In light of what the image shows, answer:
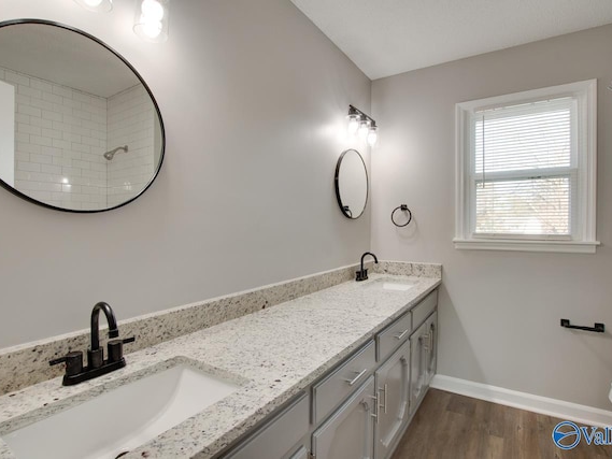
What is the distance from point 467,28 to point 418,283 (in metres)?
1.77

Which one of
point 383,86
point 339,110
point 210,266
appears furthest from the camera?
point 383,86

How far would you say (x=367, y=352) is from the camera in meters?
1.37

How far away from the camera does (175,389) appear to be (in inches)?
40.8

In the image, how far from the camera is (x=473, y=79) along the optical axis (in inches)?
96.1

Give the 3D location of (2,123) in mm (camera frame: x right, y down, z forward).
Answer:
(-780, -274, 845)

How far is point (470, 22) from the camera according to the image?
2.03 m

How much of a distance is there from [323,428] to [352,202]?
1740mm

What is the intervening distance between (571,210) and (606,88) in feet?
2.59

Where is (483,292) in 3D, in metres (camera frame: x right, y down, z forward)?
(1.35, 0.48, 2.42)

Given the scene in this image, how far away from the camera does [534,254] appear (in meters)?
2.25

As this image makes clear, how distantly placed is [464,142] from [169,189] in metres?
2.22

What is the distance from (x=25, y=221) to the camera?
90cm

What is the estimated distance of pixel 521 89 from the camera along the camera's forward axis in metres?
2.28

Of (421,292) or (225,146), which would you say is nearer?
(225,146)

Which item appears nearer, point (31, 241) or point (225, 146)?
point (31, 241)

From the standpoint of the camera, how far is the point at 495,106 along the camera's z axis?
238 cm

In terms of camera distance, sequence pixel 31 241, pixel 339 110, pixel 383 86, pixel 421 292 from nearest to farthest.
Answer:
1. pixel 31 241
2. pixel 421 292
3. pixel 339 110
4. pixel 383 86

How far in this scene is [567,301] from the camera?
215 cm

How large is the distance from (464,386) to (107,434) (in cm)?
247

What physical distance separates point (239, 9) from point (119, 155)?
0.98 meters

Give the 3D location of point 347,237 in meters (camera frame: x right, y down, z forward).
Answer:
(0.33, 0.06, 2.52)

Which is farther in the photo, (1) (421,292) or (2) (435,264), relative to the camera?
(2) (435,264)
